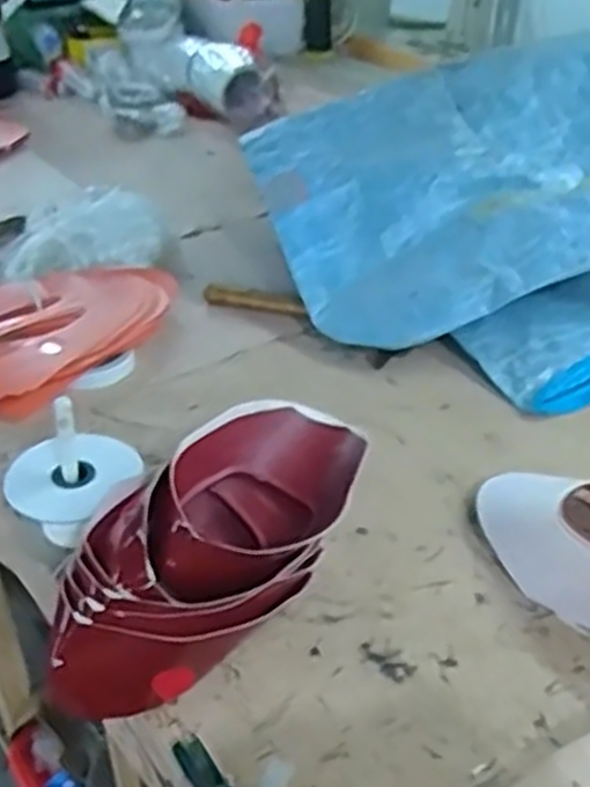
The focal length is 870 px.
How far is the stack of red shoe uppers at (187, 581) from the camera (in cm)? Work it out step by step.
Edge pixels: (52, 704), (357, 430)
Actual size ≈ 26.9 cm
Size in pixels = √((357 − 52)² + (704 − 430)²) = 410 px
Distance from the camera = focal length × actual size ÷ size in pixels = 870 × 26.9 ÷ 410 = 57.1 cm
